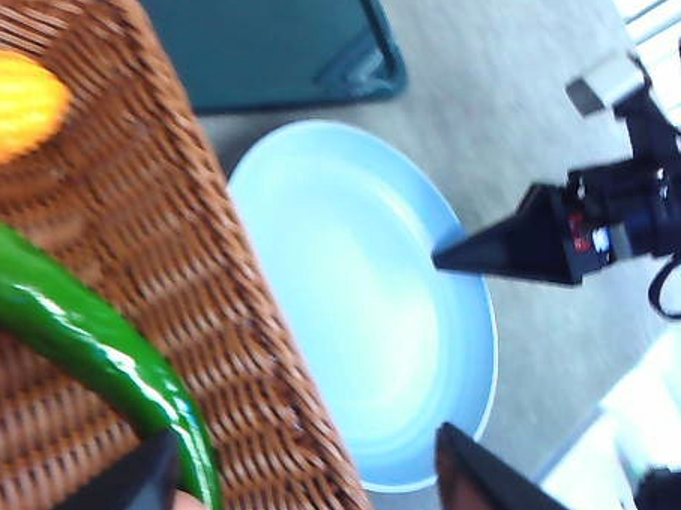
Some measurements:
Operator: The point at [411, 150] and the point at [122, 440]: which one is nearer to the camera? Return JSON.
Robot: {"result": "point at [122, 440]"}
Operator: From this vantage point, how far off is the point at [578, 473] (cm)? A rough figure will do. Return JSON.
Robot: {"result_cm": 48}
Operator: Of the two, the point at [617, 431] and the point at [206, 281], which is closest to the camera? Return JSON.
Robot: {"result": "point at [206, 281]"}
